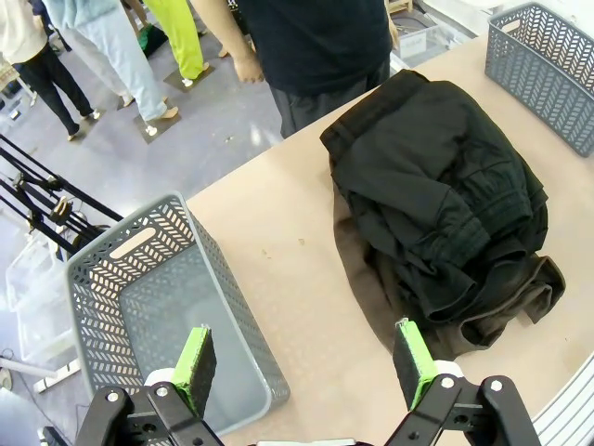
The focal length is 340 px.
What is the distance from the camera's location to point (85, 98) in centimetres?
222.5

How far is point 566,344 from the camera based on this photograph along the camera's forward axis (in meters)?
0.34

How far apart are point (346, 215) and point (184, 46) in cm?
205.5

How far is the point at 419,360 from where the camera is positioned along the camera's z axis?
0.10 m

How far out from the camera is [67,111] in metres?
2.14

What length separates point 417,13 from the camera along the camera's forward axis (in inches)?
83.66

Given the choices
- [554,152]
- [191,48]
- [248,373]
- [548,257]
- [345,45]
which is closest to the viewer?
[548,257]

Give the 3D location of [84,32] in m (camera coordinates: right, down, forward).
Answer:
(-1.072, -0.975, 1.256)

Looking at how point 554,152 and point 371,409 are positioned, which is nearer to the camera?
point 371,409

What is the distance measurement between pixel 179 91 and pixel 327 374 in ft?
7.56

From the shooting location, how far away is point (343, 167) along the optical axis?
1.322ft

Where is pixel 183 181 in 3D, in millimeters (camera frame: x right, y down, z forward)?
(-626, -237, 1778)

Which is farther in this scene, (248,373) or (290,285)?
(290,285)

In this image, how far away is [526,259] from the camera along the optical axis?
324 millimetres

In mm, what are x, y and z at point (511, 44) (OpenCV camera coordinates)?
(382, -319, 445)

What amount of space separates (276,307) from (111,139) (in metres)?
2.26

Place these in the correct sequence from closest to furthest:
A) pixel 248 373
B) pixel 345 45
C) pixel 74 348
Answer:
pixel 248 373 < pixel 345 45 < pixel 74 348

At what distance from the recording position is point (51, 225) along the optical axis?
73.02 inches

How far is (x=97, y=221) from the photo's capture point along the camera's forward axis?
1.80 meters

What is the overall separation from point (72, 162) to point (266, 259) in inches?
95.57

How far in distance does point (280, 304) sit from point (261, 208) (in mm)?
159

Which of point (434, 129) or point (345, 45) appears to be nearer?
point (434, 129)

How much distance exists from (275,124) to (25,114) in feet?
11.26
